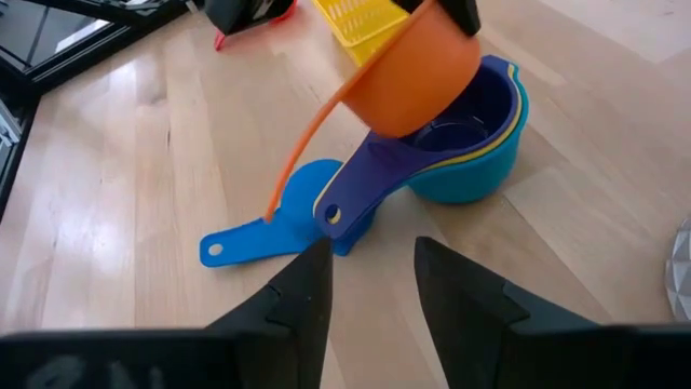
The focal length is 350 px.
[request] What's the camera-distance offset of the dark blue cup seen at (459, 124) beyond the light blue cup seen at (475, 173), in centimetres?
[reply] 4.7
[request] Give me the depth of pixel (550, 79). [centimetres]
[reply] 26.1
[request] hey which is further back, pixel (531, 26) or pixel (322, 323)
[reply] pixel (531, 26)
